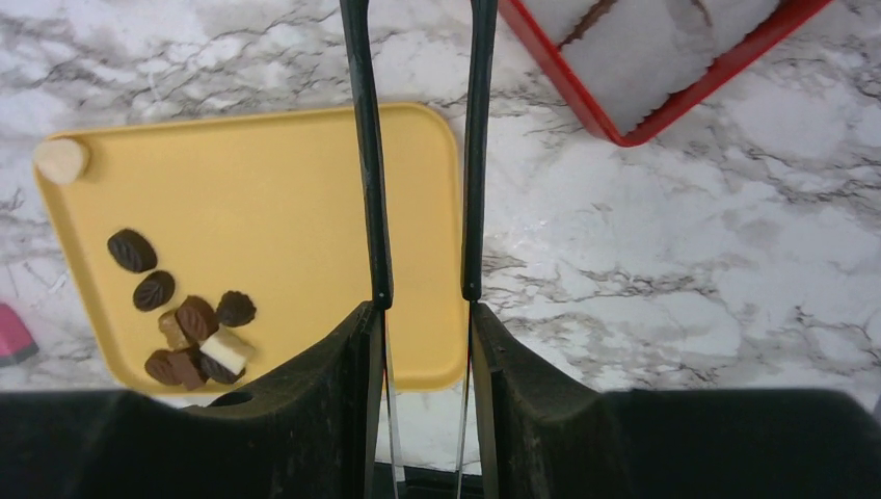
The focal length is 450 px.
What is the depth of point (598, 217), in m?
0.32
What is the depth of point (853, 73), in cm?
27.8
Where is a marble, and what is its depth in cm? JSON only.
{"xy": [684, 259], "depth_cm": 32.5}
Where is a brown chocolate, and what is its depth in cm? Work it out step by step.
Pixel: (196, 319)
Opposite edges: (182, 303), (211, 333)
Size in pixels = √((211 - 182)² + (333 - 303)²) = 42 px
Real size ≈ 3.2 cm
Depth = focal length × real size / size in pixels = 450 × 3.2 / 42 = 34.3 cm
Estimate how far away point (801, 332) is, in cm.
33.8
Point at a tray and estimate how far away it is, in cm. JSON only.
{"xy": [234, 189], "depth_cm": 32.7}
